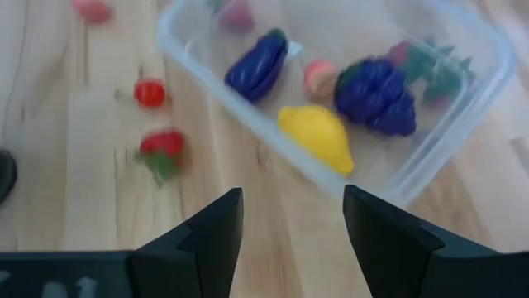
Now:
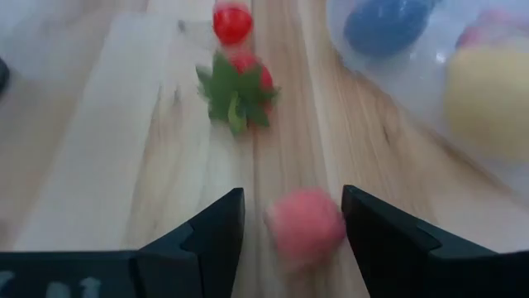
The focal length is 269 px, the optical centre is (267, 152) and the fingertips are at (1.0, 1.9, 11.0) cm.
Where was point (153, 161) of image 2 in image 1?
[122, 205]
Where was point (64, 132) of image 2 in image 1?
[63, 192]
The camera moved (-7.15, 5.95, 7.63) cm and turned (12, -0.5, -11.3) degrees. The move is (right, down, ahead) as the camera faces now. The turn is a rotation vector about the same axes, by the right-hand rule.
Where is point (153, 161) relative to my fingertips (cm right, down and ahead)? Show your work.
Match in image 1: (122, 205)
Lens distortion: small
Corrected for the turn = (122, 205) rotated by (-12, 0.5, 11.3) degrees = (104, 234)
Disparity in y = 234 - 161 = 73 px
Pixels from centre = 234 - 152 = 82 px
Depth = (focal length * move down - pixels from centre * move ahead) / disparity = (269 * 5.95 - 82 * 7.63) / 73 = (1600.55 - 625.66) / 73 = 974.89 / 73 = 13.4 cm
Right of the camera = (x - centre x) * depth / focal length = (153 - 267) * 13.4 / 269 = -5.7 cm
Down from the camera = (y - centre y) * depth / focal length = (161 - 152) * 13.4 / 269 = 0.4 cm
From the fingertips = (right, down, depth) - fingertips = (-5.7, 0.4, 13.4) - (1.0, 1.9, 11.0) = (-6.7, -1.5, 2.4) cm
Between the fingers? no
